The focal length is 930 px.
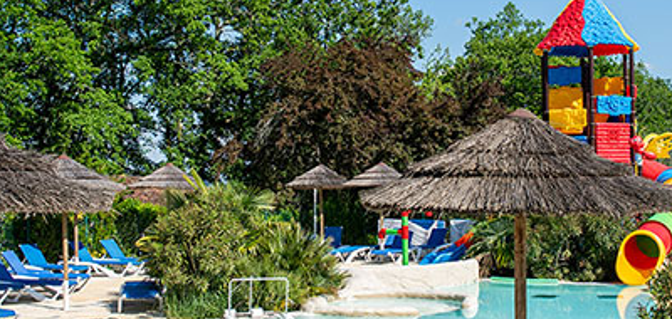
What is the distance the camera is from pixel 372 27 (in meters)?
37.6

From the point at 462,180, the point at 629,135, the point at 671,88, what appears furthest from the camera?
the point at 671,88

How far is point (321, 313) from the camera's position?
15.9m

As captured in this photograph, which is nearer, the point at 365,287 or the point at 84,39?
the point at 365,287

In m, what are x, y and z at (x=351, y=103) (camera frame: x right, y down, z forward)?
(0.48, -1.67, 27.86)

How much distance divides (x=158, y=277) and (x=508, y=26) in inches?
1842

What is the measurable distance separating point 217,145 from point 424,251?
506 inches

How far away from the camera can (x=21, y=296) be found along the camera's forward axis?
696 inches

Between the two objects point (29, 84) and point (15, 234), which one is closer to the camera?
point (15, 234)

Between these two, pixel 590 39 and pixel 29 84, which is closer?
pixel 590 39

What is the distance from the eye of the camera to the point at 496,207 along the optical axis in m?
5.95

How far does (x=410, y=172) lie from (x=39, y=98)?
27.1 m

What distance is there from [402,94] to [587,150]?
2204 centimetres

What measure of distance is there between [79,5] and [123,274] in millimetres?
14451

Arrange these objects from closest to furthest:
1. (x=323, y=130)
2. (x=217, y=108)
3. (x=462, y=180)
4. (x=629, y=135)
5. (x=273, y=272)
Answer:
(x=462, y=180), (x=273, y=272), (x=629, y=135), (x=323, y=130), (x=217, y=108)

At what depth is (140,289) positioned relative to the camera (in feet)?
52.6

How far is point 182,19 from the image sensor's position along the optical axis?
32.5 meters

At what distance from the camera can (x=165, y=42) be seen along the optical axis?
1318 inches

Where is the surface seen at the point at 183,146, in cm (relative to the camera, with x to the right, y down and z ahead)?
(-543, -45, 3360)

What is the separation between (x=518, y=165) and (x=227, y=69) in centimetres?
2746

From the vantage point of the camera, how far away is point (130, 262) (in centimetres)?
2131

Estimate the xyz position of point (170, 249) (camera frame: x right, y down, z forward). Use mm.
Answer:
(-2658, 1449, 15083)

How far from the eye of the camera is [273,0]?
35.9 meters
